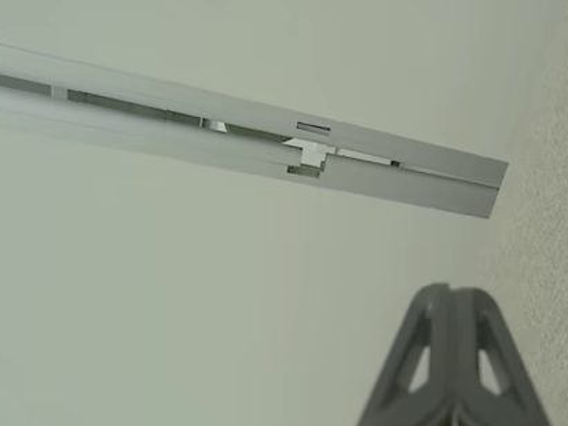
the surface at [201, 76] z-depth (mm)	515
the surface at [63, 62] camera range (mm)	524
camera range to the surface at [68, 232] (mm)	565
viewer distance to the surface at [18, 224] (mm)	568
